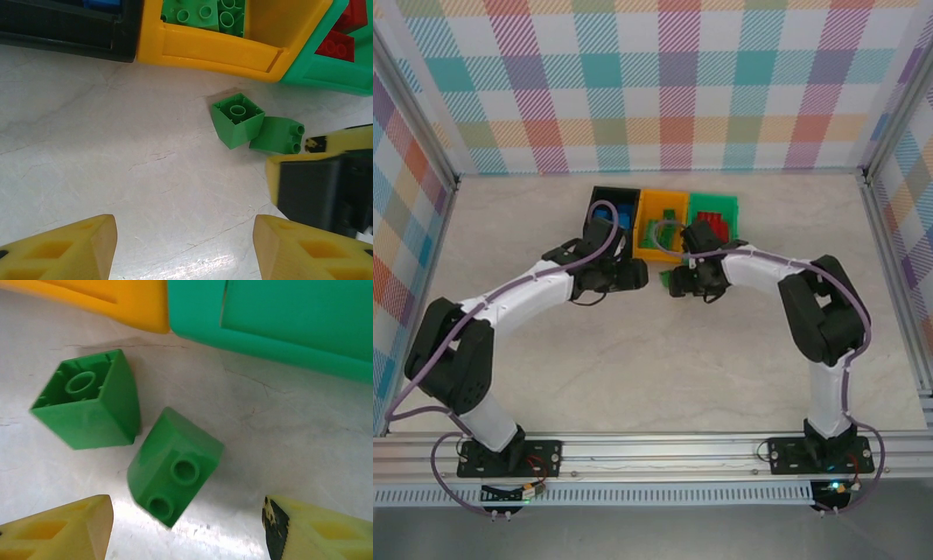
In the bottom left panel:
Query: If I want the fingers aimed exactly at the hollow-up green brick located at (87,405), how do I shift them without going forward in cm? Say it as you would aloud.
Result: Four centimetres left, four centimetres up
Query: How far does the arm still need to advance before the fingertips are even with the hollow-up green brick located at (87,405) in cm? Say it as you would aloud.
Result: One centimetre
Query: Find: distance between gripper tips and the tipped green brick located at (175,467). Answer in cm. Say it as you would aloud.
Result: Three centimetres
